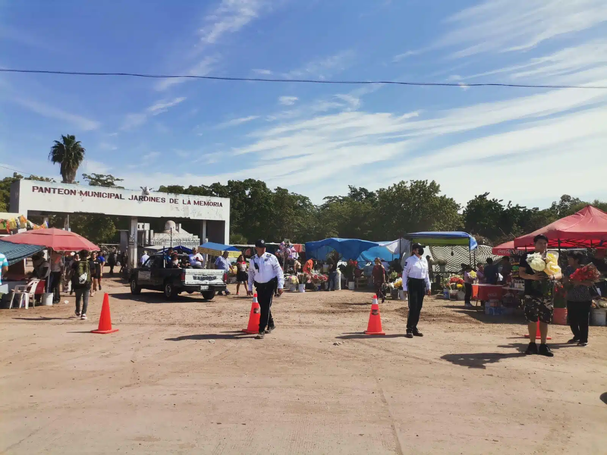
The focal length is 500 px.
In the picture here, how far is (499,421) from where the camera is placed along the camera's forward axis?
5.28m

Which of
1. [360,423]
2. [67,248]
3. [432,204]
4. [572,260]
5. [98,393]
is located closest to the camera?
[360,423]

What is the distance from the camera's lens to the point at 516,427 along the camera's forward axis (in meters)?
5.10

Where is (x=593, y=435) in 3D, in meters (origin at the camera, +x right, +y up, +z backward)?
(2.84, -2.04, -4.93)

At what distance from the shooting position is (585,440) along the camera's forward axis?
479cm

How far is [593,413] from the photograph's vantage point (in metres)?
5.58

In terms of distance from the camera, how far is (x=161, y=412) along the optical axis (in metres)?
5.45

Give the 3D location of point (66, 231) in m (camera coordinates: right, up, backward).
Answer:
(-7.88, -0.13, -16.72)

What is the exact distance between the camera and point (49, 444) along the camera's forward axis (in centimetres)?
455

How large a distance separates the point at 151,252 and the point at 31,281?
1705 centimetres

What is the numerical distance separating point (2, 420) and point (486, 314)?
13.0 meters

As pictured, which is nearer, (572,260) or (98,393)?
(98,393)

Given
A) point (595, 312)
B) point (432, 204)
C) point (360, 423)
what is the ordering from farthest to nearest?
point (432, 204), point (595, 312), point (360, 423)

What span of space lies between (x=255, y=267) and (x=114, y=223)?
55.7 m

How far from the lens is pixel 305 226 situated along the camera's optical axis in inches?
2598

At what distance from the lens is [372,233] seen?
2486 inches

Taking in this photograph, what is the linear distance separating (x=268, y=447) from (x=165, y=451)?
898mm

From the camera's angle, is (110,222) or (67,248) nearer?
(67,248)

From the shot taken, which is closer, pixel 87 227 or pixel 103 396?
pixel 103 396

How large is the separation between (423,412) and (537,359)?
3.74 m

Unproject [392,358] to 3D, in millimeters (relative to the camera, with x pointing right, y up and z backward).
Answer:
(1462, -2160, -8250)

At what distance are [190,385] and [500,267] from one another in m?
19.3

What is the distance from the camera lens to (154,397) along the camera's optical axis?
19.7 ft
